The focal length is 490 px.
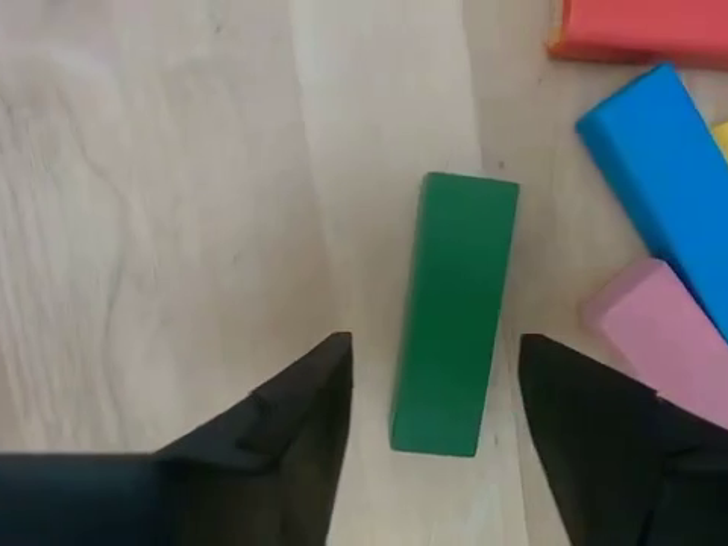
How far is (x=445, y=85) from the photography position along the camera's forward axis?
0.131 metres

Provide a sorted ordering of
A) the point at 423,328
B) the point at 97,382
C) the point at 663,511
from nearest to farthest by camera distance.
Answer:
the point at 663,511, the point at 423,328, the point at 97,382

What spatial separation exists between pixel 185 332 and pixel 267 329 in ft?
0.073

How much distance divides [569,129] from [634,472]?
98 mm

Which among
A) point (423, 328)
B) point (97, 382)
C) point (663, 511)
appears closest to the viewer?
point (663, 511)

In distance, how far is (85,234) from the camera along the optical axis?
0.442ft

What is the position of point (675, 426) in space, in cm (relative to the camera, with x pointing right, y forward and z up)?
(4.2, 6.2, -2.1)

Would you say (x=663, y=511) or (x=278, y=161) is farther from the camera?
(x=278, y=161)

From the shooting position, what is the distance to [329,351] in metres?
0.093

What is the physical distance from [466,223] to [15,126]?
0.118 m

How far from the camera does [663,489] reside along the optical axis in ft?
0.193

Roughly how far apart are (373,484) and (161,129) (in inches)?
4.51

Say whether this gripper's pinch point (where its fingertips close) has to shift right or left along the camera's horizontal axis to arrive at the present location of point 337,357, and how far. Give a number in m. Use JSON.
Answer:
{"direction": "left", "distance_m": 0.022}

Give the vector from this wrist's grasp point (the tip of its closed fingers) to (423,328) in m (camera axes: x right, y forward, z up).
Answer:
(-0.002, 0.010, 0.007)

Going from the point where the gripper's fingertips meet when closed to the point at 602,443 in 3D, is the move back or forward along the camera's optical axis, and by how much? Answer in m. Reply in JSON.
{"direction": "back", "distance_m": 0.036}

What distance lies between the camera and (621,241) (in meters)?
0.136

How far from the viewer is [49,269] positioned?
135 mm

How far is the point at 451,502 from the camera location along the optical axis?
0.470ft

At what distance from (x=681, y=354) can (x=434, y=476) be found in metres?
0.077

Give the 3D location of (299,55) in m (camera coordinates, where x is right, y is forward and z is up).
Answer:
(-0.017, 0.130, 0.057)

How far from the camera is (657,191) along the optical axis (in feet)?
0.394

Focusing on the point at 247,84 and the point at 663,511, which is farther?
the point at 247,84

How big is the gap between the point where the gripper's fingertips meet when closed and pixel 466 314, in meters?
0.016

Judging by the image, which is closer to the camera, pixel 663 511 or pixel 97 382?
pixel 663 511

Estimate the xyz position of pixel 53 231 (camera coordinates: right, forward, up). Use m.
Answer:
(-0.082, 0.134, 0.011)

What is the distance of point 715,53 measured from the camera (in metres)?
0.120

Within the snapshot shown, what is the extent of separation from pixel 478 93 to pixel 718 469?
0.352 feet
